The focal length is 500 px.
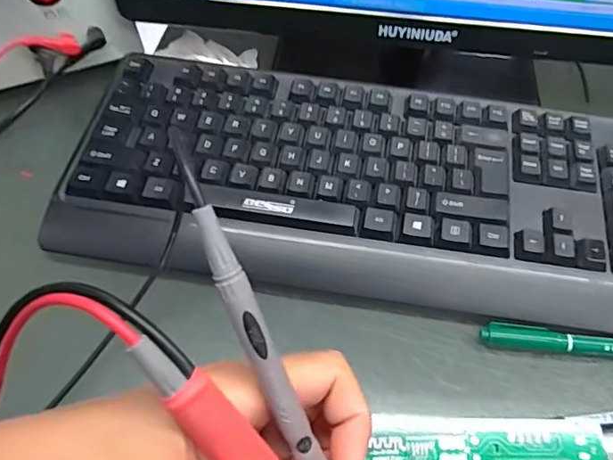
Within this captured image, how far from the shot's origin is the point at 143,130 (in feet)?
1.157

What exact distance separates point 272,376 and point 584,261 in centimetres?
22.4

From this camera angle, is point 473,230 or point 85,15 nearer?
point 473,230

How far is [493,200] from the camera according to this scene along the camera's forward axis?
316 millimetres

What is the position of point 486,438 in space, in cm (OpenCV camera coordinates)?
(8.7, 10.0, 23.8)

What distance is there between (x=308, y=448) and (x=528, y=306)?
18.3 cm

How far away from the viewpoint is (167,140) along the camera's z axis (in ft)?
1.146

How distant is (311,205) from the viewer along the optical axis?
32.0cm

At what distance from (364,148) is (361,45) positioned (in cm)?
25.5

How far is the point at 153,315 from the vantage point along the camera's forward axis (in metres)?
0.303

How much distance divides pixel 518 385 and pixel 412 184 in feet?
0.450

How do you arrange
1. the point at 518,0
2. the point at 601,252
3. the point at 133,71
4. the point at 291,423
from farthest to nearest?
the point at 133,71 → the point at 518,0 → the point at 601,252 → the point at 291,423

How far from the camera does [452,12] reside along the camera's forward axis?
1.121 ft

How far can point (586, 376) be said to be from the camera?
28.5cm

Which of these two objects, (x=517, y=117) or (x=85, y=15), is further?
(x=85, y=15)

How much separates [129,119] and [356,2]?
18.0 cm

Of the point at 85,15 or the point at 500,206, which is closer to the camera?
the point at 500,206

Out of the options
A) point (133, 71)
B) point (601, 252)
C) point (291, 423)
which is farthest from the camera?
point (133, 71)

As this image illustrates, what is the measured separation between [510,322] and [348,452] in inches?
6.25

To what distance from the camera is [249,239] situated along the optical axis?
303 millimetres

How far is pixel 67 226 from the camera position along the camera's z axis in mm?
335

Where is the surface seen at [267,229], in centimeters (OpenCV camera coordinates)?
(-2.3, -0.1, 30.8)

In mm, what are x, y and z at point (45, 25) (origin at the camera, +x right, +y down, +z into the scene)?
(-192, -153, 385)
